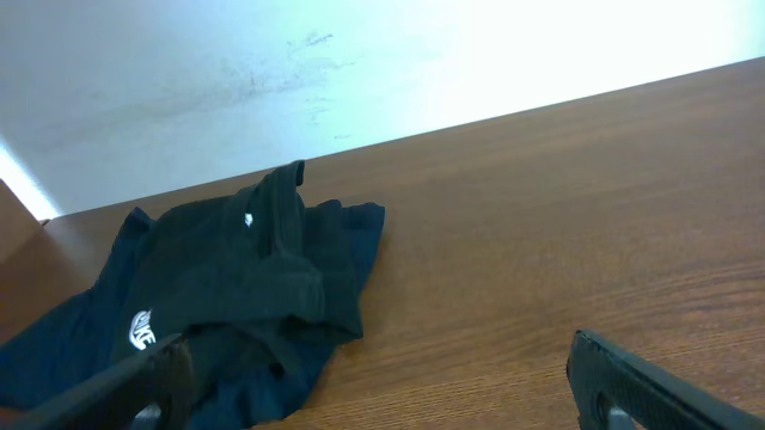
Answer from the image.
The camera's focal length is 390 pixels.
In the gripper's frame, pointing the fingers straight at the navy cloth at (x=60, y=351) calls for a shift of 26 centimeters to the left and 17 centimeters down.
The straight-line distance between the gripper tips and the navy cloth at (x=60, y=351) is 35 centimeters.
